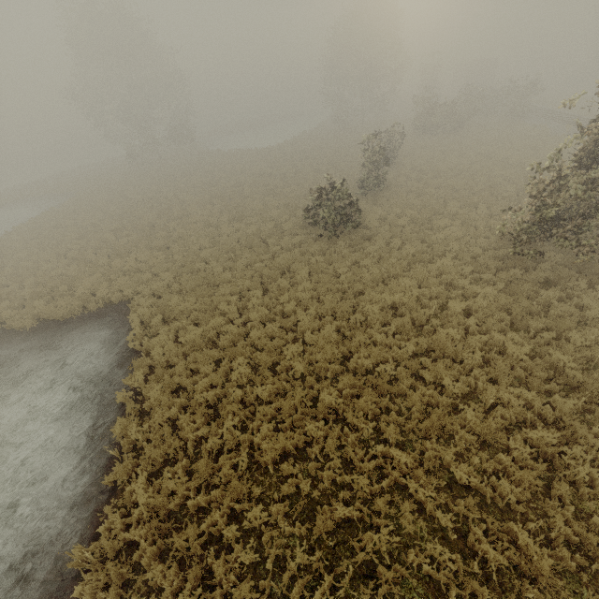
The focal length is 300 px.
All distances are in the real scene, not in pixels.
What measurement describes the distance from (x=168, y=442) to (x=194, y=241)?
12911mm

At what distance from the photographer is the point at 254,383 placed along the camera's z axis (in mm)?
9461

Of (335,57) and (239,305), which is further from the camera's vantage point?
(335,57)

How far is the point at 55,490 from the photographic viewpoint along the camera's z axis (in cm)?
774

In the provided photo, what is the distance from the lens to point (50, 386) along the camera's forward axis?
10.9 meters

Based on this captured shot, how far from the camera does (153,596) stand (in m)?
5.62

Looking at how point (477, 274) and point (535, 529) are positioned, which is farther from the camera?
point (477, 274)

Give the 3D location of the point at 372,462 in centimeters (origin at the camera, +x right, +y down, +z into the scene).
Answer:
(170, 377, 691)

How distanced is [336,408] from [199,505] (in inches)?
156

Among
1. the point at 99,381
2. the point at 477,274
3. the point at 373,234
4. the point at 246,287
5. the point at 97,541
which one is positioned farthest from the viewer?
the point at 373,234

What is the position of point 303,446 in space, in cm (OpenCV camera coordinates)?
(11, 375, 761)

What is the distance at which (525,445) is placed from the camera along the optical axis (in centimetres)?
661

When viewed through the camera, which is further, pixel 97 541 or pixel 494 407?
pixel 494 407

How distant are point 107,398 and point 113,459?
8.16 ft

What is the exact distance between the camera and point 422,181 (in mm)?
20969

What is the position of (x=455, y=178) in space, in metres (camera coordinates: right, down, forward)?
(10.78, -8.38, 20.72)

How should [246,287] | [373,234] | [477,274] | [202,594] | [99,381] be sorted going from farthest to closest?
[373,234], [246,287], [477,274], [99,381], [202,594]

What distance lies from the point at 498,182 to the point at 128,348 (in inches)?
906

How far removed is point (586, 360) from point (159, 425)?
478 inches

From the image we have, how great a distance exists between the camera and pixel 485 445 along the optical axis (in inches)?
277
